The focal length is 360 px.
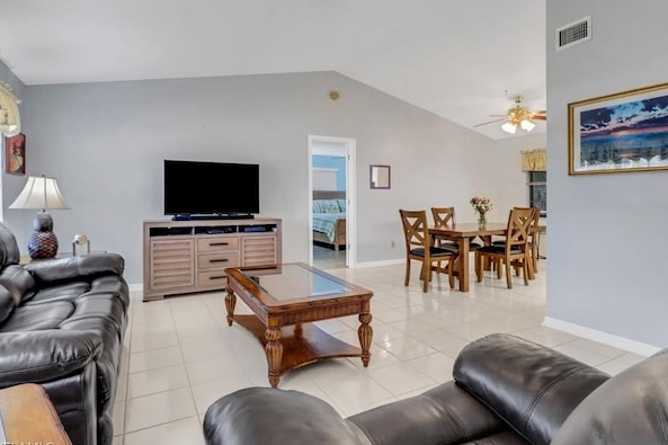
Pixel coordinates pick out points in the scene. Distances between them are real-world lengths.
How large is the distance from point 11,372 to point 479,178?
7.31 meters

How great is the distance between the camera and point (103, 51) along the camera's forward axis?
3.36 m

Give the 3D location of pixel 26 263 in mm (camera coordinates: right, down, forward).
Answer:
(-2435, 321, 2893)

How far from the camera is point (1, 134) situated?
3414 millimetres

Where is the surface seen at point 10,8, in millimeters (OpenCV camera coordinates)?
(-2213, -1466, 2496)

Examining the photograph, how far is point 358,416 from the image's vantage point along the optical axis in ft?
3.56

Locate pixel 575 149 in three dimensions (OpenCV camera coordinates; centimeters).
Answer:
(199, -60, 296)

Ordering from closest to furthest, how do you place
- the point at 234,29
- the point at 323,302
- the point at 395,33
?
the point at 323,302
the point at 234,29
the point at 395,33

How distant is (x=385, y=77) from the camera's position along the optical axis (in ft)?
17.9

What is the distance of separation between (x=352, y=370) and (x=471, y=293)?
94.9 inches

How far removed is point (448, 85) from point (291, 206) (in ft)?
9.81

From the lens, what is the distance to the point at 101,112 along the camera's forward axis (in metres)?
4.21

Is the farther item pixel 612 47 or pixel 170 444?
pixel 612 47

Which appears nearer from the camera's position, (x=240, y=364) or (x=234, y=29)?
(x=240, y=364)

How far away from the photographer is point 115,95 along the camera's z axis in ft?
13.9

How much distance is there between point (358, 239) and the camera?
19.5 ft

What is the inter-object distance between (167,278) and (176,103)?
2.18m

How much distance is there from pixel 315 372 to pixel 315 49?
368 cm

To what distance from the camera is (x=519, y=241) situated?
4.54 meters

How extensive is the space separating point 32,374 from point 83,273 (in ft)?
6.08

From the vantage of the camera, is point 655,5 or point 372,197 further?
point 372,197

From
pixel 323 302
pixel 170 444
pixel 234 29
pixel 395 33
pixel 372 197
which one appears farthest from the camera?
pixel 372 197

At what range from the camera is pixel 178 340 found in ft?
9.53
